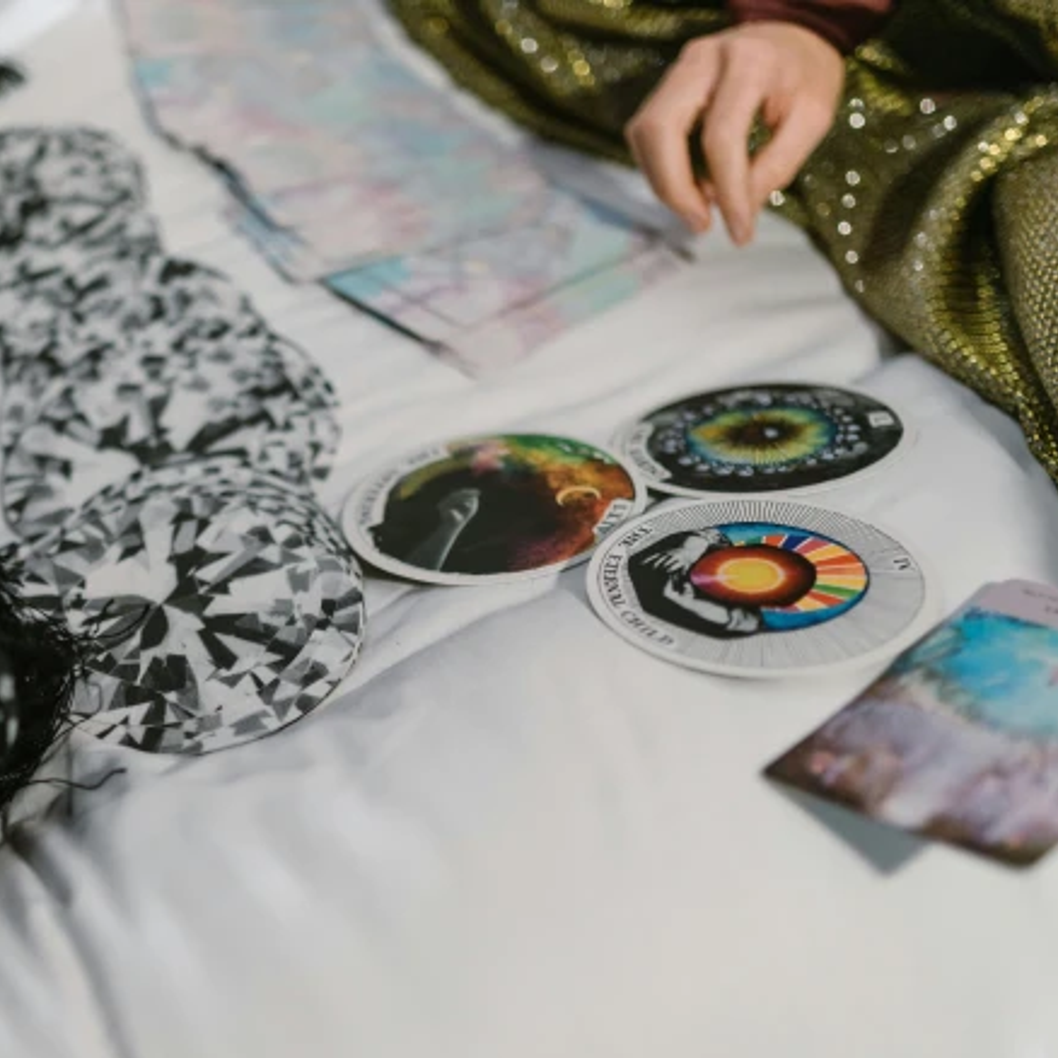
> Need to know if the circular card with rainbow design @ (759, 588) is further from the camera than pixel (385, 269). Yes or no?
no
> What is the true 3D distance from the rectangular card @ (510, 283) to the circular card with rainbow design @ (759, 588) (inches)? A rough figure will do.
9 in
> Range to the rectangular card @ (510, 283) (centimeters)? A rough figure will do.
75 cm
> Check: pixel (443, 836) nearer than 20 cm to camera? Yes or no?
no
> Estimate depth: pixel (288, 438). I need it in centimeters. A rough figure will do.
71 cm
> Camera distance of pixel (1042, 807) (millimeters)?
522 mm
